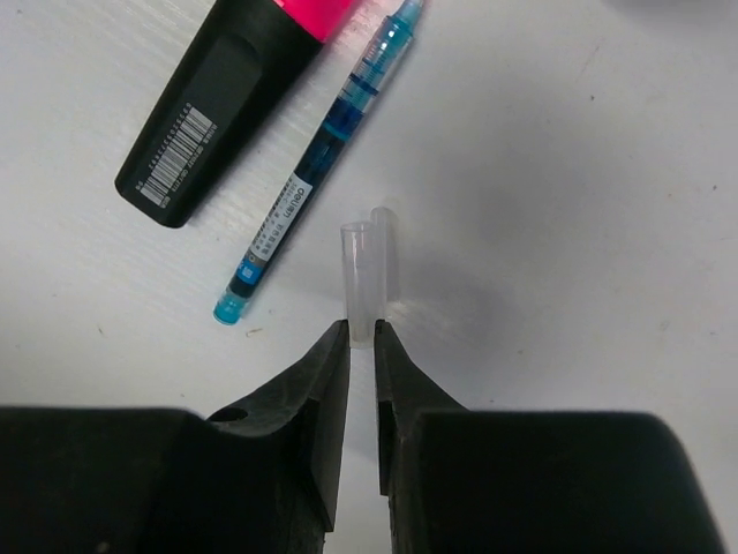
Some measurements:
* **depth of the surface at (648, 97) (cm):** 13.1
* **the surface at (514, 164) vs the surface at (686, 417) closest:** surface at (514, 164)
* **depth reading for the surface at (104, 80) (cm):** 13.2
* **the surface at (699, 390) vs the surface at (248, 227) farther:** surface at (699, 390)
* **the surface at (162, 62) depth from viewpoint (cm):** 13.0
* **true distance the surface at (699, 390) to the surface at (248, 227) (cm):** 18.1
